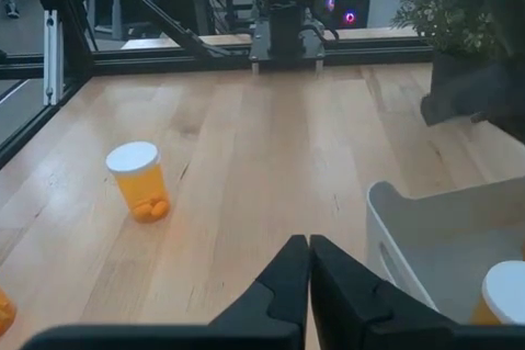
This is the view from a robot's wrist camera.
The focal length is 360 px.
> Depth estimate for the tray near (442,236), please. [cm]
That's 30 centimetres.
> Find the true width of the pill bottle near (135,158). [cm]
roughly 4 centimetres
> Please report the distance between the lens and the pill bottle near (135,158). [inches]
That's 12 inches.
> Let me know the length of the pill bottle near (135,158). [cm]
Around 8 centimetres, longest side.
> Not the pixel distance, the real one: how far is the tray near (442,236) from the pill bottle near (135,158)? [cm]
That's roughly 28 centimetres.
